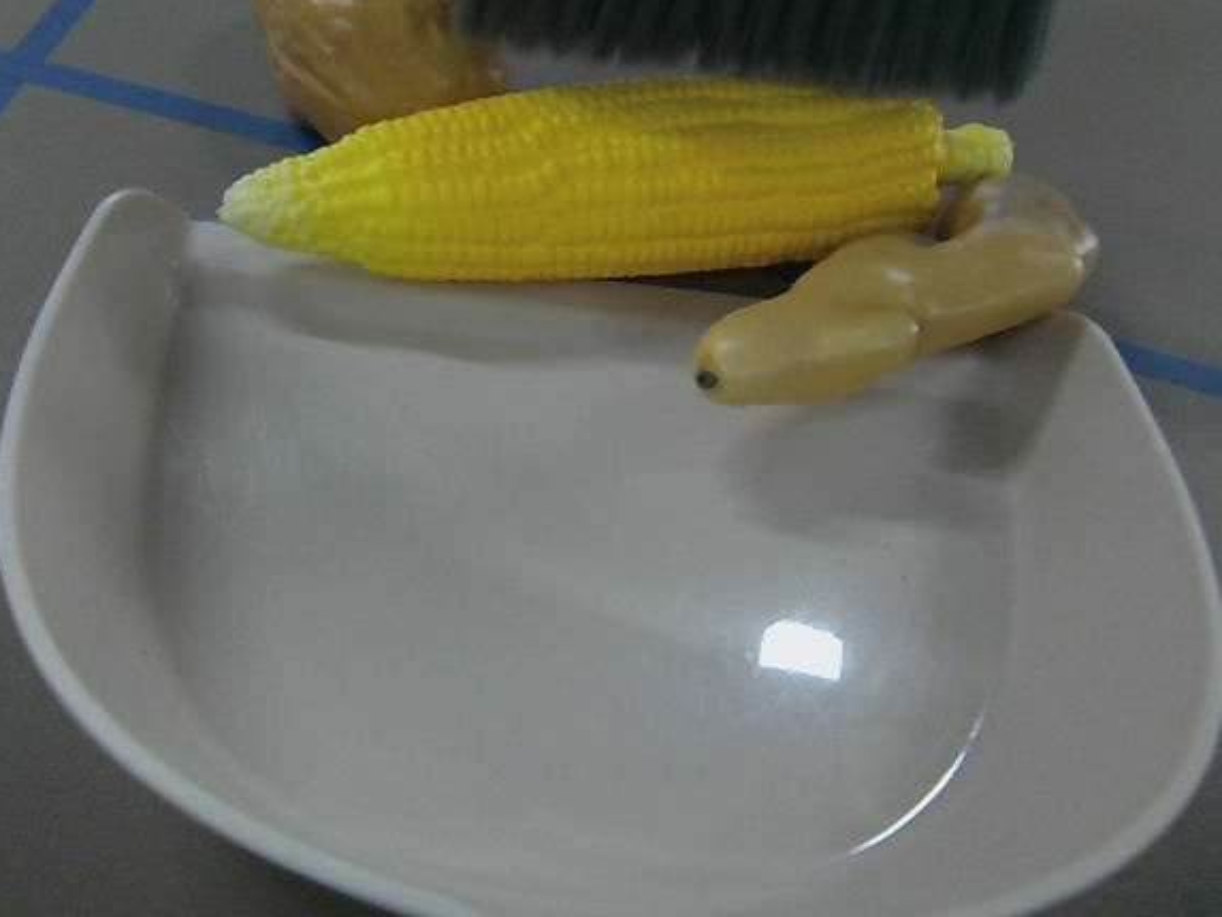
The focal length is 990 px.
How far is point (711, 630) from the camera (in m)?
0.213
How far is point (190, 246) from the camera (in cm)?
25.2
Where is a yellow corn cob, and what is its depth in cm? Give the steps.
Location: (651, 175)
Opposite edges: (222, 205), (1009, 152)
Apparent span = sqrt((1009 - 222)^2 + (205 - 152)^2) = 789 px
Actual span ≈ 20.7 cm
Depth = focal length * actual span / apparent span = 990 * 20.7 / 789 = 26.0 cm
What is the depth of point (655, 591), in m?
0.217
